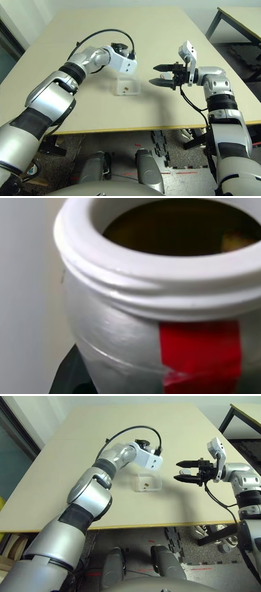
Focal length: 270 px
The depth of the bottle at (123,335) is 58 millimetres.
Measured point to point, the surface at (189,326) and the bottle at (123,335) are 14 millimetres apart.
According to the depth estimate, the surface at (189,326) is 56 millimetres from the camera.
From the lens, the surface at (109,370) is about 64 millimetres away.
